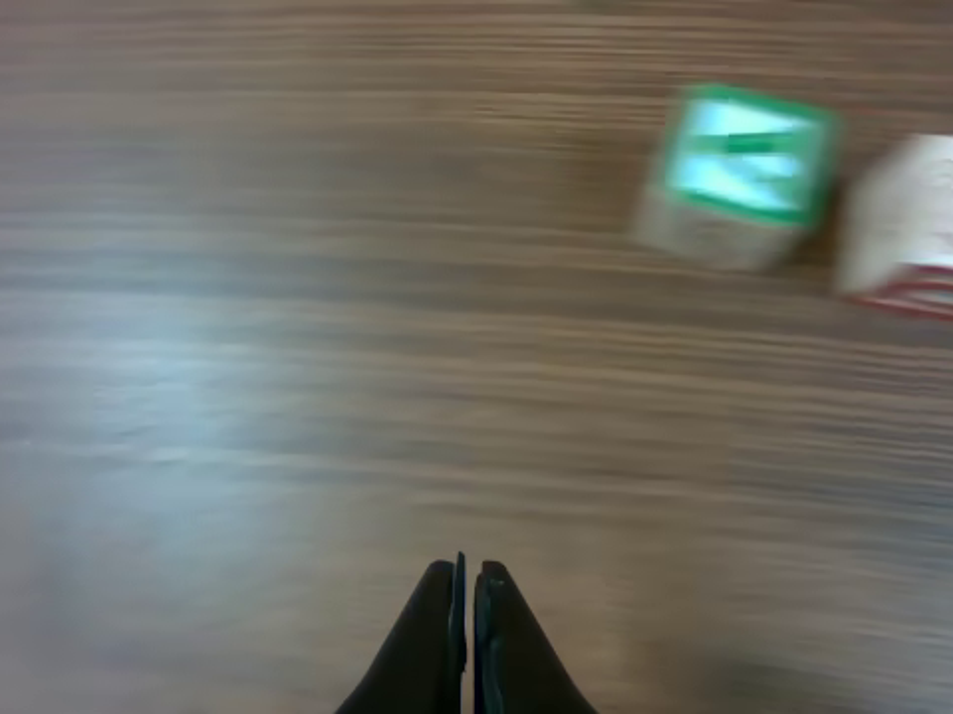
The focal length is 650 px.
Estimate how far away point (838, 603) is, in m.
0.15
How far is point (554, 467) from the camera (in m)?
0.17
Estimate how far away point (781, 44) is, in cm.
18.2
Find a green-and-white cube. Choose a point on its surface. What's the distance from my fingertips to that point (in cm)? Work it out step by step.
Where the fingertips would meet: pixel (466, 592), depth: about 9.5 cm
Green-and-white cube: pixel (733, 201), depth: about 14.2 cm
Forward = object depth - fingertip depth = 14.2 - 9.5 = 4.7 cm
Right of the fingertips: about 5.9 cm
Down from the fingertips: about -6.9 cm
Total distance = sqrt(forward^2 + right^2 + down^2) = sqrt(4.7^2 + 5.9^2 + (-6.9)^2) = 10.2 cm
